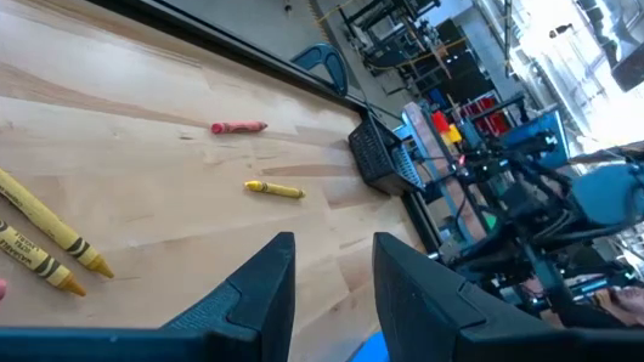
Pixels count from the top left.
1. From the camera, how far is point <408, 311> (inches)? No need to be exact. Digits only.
3
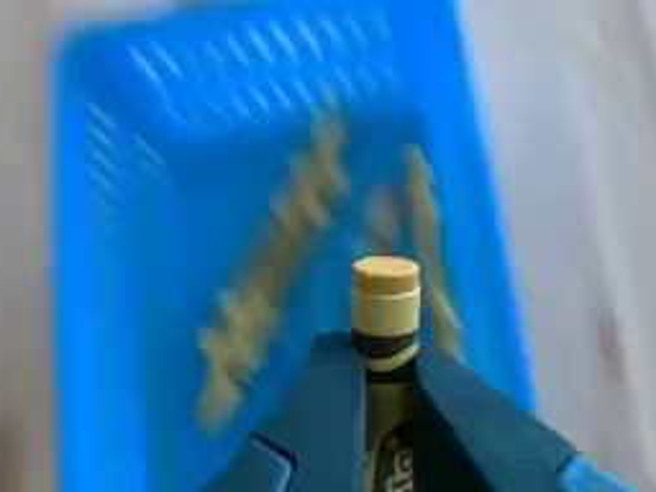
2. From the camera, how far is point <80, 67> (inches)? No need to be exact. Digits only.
9
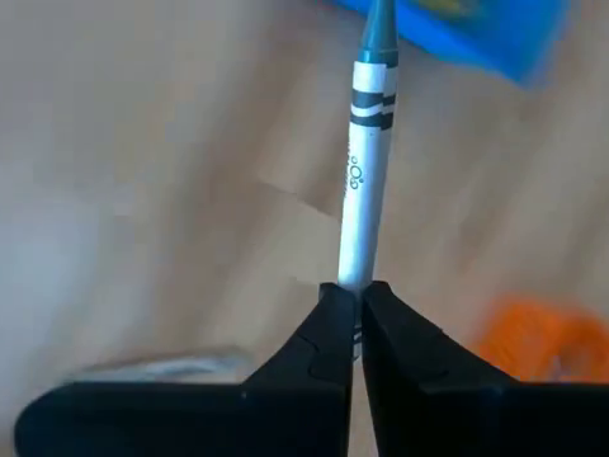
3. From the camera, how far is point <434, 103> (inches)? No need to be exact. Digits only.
9
